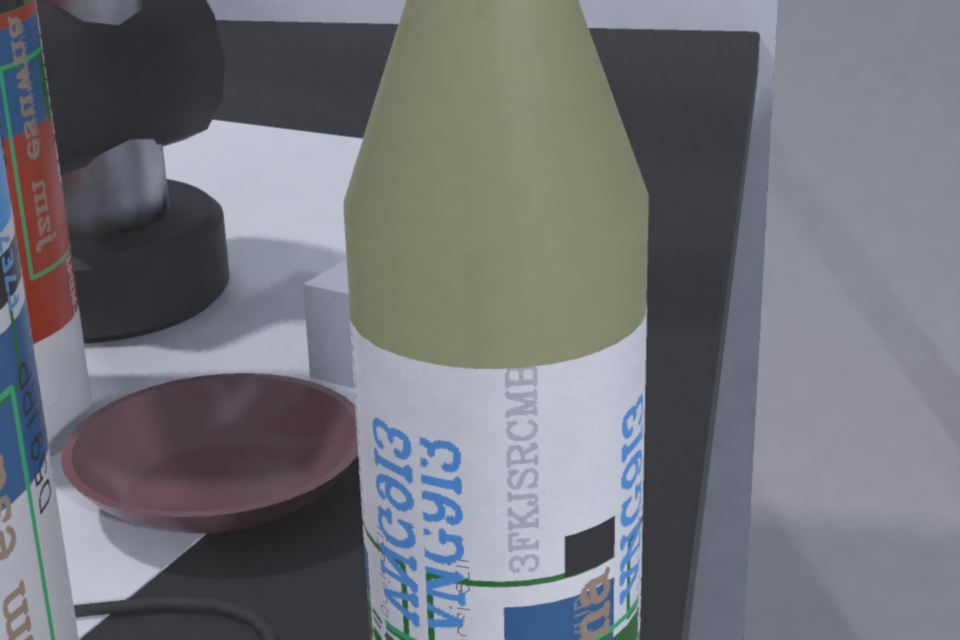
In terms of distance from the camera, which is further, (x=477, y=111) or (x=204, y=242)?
(x=204, y=242)

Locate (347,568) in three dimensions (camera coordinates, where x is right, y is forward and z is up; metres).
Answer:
(-0.037, 0.436, -0.070)

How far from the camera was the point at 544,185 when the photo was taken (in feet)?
0.912

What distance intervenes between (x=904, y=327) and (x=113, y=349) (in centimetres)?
191.8

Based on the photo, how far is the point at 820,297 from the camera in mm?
2441

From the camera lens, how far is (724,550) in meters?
1.166

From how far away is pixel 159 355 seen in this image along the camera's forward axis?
0.568m

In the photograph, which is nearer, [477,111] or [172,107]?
[477,111]

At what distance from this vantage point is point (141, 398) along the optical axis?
497 mm

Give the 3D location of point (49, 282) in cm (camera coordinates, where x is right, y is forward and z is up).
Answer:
(-13.5, 48.4, 1.2)

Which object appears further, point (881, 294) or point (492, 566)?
point (881, 294)

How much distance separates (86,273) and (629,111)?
0.372 m

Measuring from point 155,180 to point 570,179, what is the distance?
34.4 cm

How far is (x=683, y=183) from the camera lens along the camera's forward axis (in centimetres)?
73.2

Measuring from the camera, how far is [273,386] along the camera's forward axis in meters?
0.505

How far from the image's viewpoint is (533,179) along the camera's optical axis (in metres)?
0.277

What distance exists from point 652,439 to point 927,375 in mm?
1773
